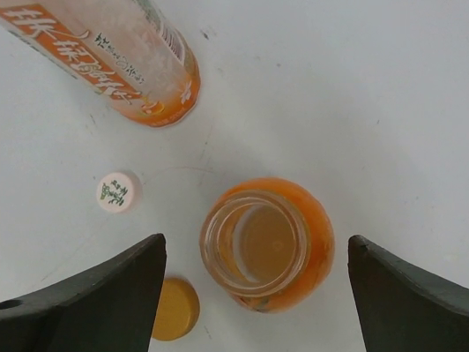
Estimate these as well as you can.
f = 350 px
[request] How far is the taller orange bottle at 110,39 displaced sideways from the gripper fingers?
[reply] 6.3 cm left to line up with the taller orange bottle at 110,39.
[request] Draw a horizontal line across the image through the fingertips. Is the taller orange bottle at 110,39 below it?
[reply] No.
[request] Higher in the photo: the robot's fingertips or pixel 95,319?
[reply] The robot's fingertips are higher in the photo.
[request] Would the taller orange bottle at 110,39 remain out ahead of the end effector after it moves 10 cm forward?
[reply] no
